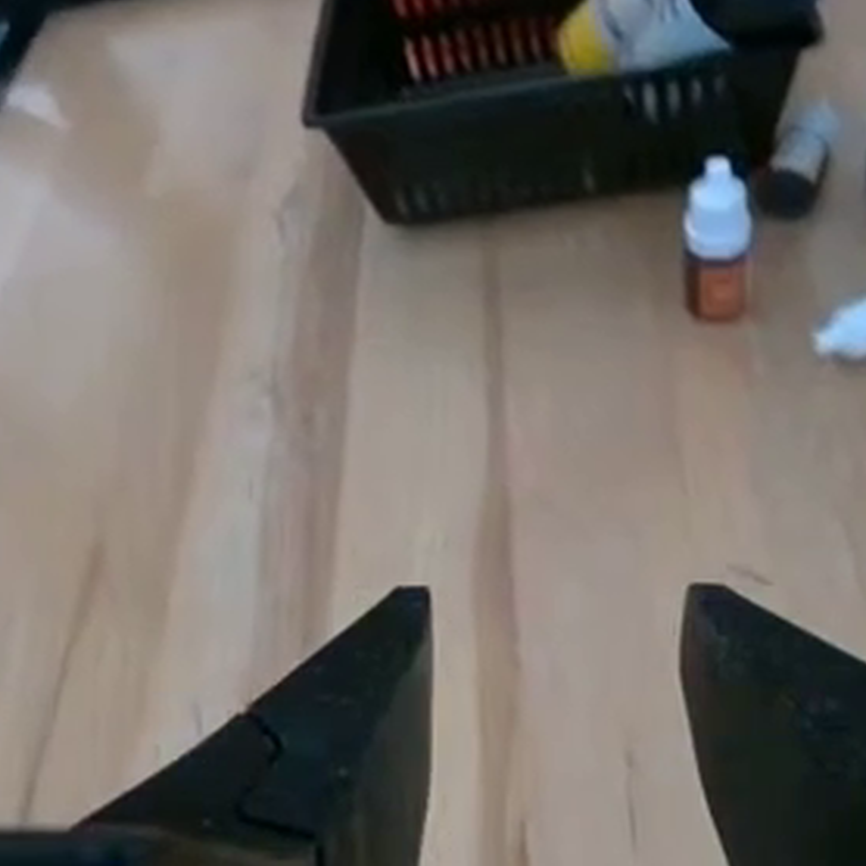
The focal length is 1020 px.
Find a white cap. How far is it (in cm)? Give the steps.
Location: (718, 197)
Endpoints: (719, 157), (719, 256)
Size in the image = 256 - 157 = 99 px
Physical size ≈ 2.7 cm
Distance = focal length · physical size / size in the image = 1020 · 2.7 / 99 = 27.8 cm
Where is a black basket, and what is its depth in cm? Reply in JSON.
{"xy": [468, 132], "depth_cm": 31.6}
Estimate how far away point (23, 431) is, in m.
0.333
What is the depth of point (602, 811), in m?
0.217
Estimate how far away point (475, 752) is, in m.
0.232
